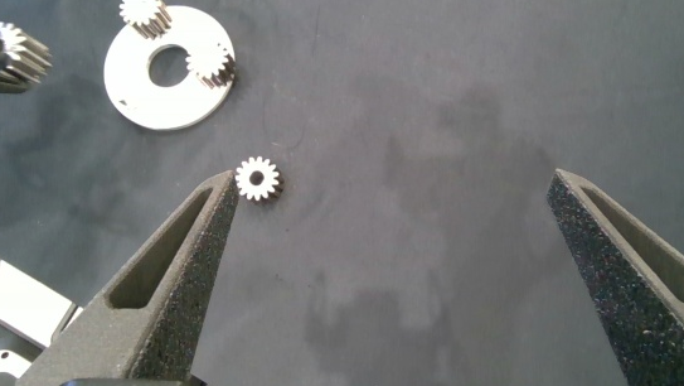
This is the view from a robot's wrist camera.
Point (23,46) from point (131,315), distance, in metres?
~0.371 metres.

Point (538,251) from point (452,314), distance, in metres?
~0.102 metres.

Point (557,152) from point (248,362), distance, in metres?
~0.361 metres.

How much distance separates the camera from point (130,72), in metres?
~0.443 metres.

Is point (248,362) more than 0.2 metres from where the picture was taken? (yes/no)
Yes.

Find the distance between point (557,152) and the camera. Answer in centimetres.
~39.8 centimetres.

